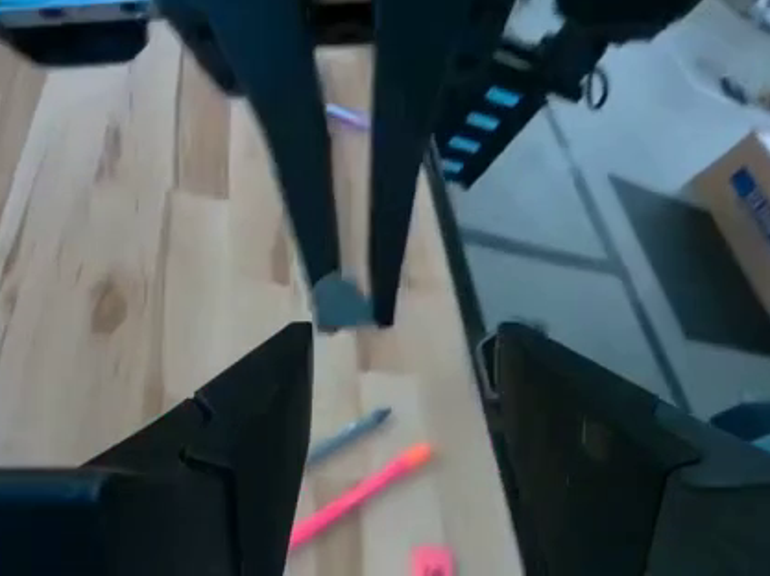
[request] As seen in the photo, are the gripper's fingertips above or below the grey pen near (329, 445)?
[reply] above
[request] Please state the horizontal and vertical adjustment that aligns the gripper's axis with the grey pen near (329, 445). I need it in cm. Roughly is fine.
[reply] 3 to the left, 17 down
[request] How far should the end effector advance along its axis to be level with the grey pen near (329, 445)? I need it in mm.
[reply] 190
